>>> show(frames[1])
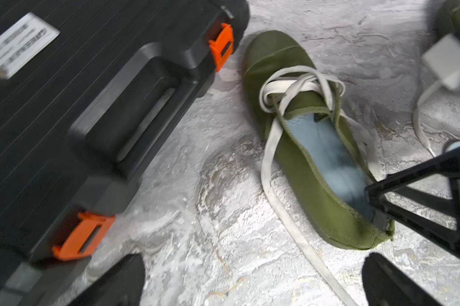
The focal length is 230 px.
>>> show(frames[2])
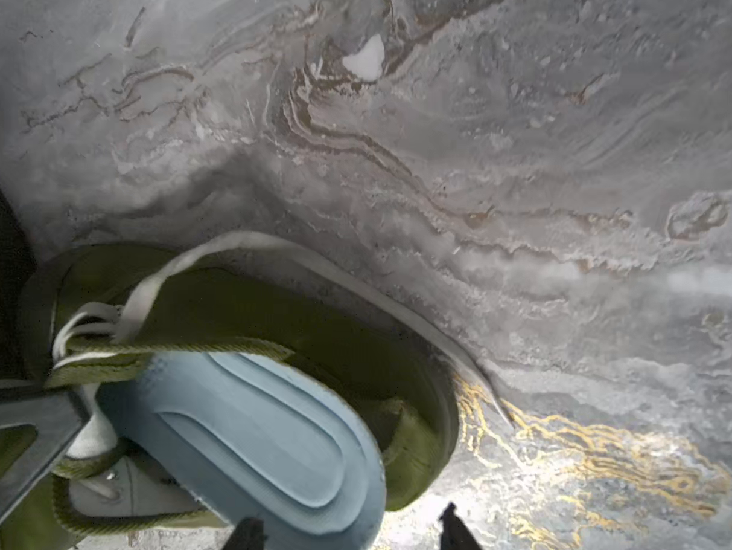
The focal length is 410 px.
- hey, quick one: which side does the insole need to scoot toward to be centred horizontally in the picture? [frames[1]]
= left
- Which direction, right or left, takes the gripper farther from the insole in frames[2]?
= right
